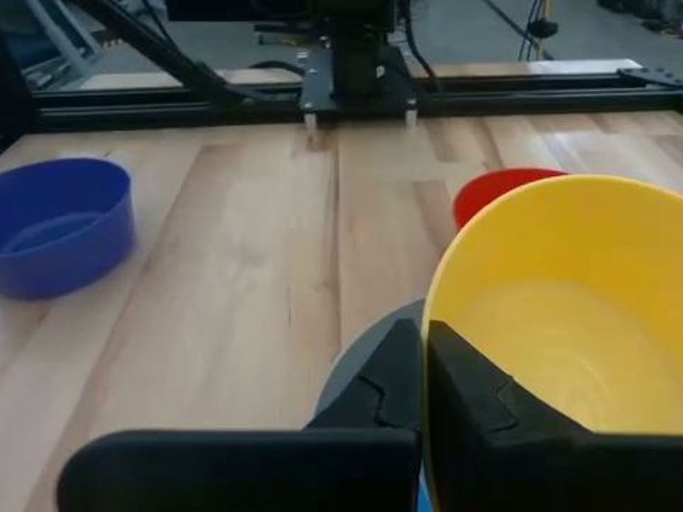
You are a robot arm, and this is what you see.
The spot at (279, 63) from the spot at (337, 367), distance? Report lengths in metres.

0.507 metres

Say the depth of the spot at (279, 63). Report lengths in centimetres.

59.9 centimetres

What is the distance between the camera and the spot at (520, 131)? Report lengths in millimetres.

462 millimetres

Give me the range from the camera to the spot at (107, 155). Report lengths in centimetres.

46.0 centimetres

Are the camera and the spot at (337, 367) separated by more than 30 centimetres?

no

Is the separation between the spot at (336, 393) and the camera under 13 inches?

yes

